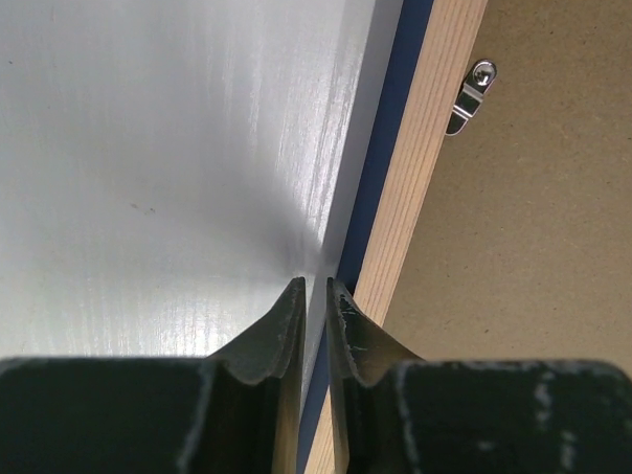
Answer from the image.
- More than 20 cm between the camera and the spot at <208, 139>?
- No
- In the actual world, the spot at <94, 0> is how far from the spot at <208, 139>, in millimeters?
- 41 mm
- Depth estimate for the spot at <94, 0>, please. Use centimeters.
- 10 cm
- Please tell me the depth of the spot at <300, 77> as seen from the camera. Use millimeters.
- 114 mm
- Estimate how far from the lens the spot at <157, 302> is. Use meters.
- 0.14 m
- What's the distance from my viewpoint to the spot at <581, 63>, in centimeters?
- 13 cm
